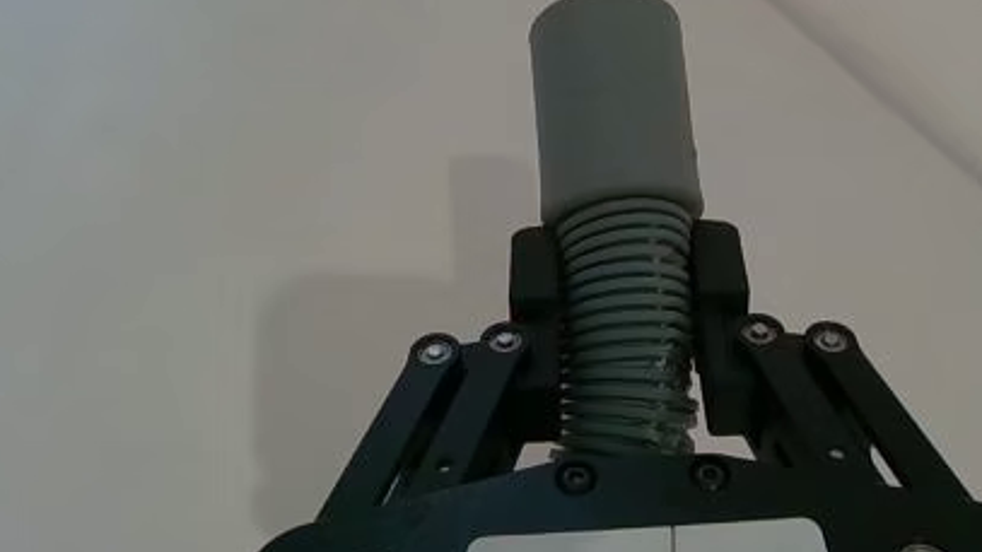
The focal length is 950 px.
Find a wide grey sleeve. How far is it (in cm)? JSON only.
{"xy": [614, 97], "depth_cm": 17.2}
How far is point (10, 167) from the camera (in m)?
0.297
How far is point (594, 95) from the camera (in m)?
0.172
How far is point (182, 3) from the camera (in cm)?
35.8
